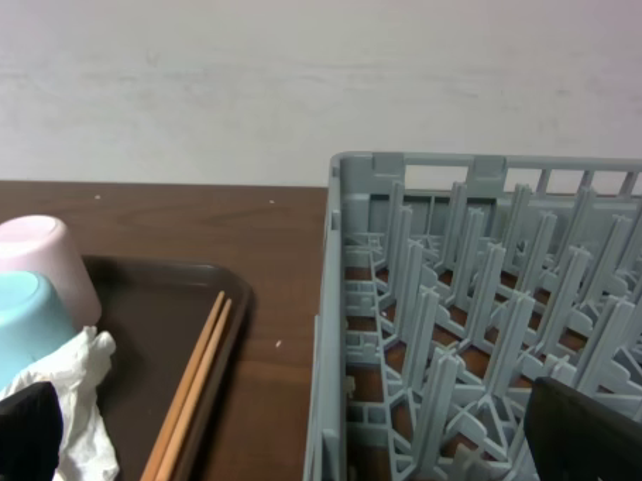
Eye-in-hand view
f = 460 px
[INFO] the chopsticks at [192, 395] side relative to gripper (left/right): Left
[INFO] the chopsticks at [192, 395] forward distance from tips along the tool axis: 0.156 meters
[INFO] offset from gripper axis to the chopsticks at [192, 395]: Left by 0.066 meters, then down by 0.134 meters
